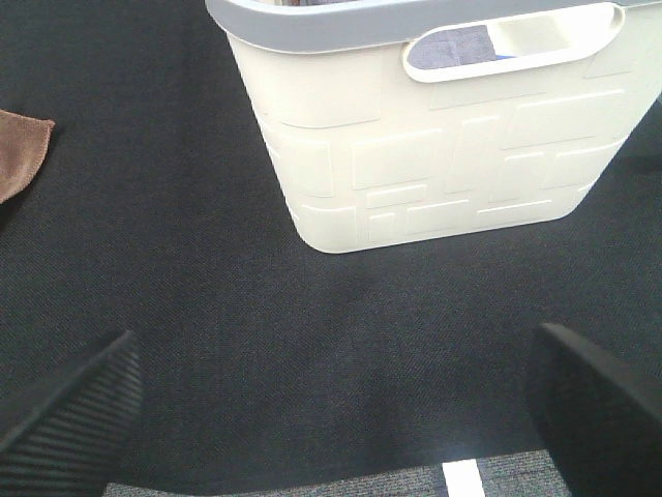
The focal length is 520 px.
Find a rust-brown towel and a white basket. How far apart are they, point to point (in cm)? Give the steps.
Rust-brown towel: at (24, 135), depth ≈ 45.4 cm
White basket: at (391, 152), depth ≈ 28.8 cm
Difference across the image ≈ 30.3 cm
Depth difference = 45.4 − 28.8 = 16.6 cm
Total distance = √(difference across the image² + depth difference²) = √(30.3² + 16.6²) = 34.5 cm
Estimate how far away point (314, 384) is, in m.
0.338
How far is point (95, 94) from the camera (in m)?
0.490
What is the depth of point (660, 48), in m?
0.247
